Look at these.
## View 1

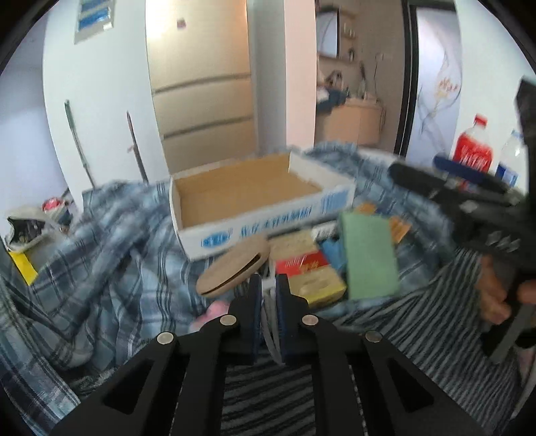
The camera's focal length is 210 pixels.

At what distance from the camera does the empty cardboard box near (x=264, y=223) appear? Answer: Roughly 230 millimetres
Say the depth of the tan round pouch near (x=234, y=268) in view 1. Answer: Roughly 170 millimetres
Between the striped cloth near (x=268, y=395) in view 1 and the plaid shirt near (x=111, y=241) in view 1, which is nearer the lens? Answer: The striped cloth
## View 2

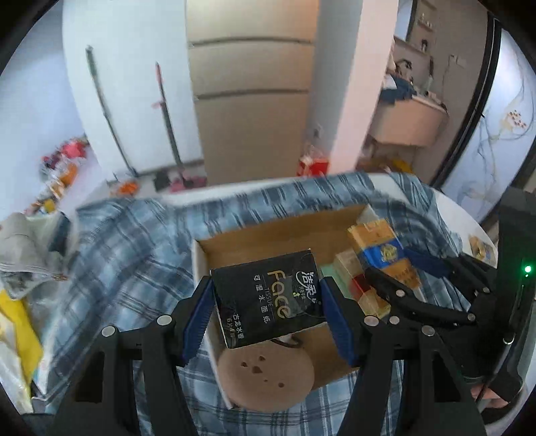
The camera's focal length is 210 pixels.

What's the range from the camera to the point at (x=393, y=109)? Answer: Roughly 958 millimetres
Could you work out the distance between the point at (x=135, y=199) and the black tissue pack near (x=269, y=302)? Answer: Roughly 283 millimetres
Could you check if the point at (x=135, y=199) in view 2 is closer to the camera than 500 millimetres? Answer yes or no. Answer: Yes
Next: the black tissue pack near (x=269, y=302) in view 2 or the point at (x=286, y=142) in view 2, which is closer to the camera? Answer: The black tissue pack near (x=269, y=302) in view 2
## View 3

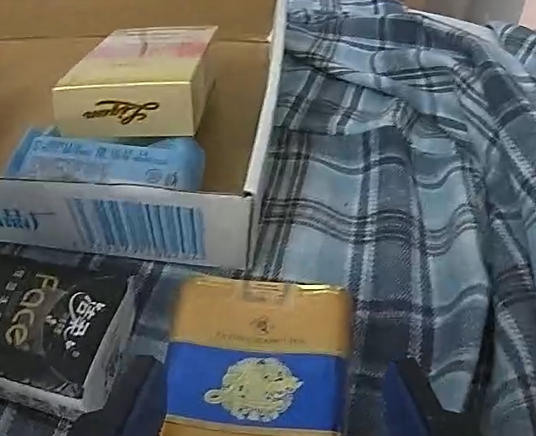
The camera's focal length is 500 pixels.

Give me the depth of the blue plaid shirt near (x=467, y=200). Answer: Roughly 200 millimetres
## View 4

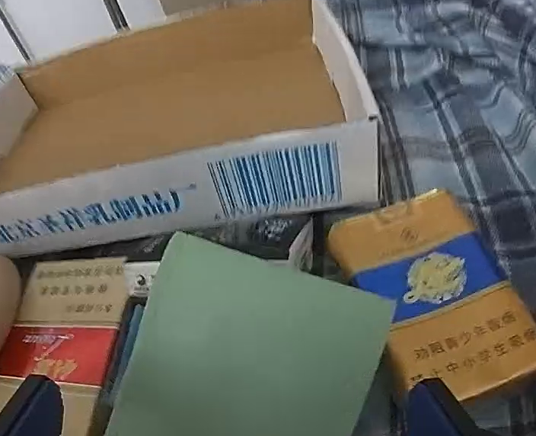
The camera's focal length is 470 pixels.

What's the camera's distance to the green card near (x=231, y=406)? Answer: Roughly 125 millimetres
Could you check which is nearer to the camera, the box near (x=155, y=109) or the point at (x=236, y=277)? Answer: The point at (x=236, y=277)
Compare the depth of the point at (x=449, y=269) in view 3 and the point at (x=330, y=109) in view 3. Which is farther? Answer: The point at (x=330, y=109) in view 3
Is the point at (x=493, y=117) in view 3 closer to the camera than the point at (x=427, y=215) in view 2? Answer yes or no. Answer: Yes
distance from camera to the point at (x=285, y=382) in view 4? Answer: Roughly 124 millimetres
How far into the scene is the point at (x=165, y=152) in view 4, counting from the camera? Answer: Roughly 264 millimetres
